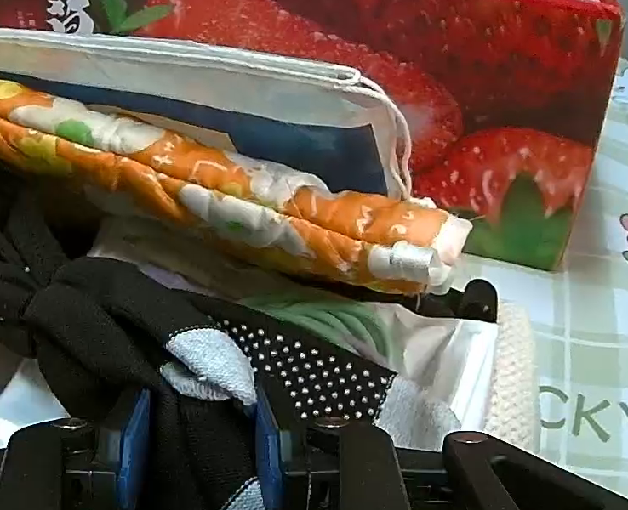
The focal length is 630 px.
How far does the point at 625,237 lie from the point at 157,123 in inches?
10.18

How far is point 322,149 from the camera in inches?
6.08

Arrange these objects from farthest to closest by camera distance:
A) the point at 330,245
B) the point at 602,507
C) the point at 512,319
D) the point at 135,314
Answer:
the point at 512,319 → the point at 330,245 → the point at 135,314 → the point at 602,507

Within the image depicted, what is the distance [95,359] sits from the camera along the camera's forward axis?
0.442 feet

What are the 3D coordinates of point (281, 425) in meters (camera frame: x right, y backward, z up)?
(-0.005, -0.104, -0.029)

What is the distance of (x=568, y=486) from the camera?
0.256 ft

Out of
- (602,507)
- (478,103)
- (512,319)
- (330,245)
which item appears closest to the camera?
(602,507)

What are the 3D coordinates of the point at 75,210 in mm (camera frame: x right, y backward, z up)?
(-74, -188, 14)

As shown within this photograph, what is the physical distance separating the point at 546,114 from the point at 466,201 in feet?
0.186

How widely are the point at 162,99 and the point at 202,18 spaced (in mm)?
118

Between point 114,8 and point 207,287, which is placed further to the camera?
point 114,8

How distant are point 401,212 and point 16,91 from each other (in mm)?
114

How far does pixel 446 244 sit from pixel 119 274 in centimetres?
8.0

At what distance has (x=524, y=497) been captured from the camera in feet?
0.266

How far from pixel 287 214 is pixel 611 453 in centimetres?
15.4

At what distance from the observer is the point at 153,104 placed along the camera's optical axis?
0.526 feet

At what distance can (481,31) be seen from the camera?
0.229 meters

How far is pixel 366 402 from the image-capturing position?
0.484 feet

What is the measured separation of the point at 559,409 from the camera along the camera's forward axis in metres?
0.227

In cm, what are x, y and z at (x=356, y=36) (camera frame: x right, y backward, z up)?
(1.9, -24.6, 8.8)

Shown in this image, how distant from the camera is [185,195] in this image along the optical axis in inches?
6.40

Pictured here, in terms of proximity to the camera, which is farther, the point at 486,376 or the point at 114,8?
the point at 114,8
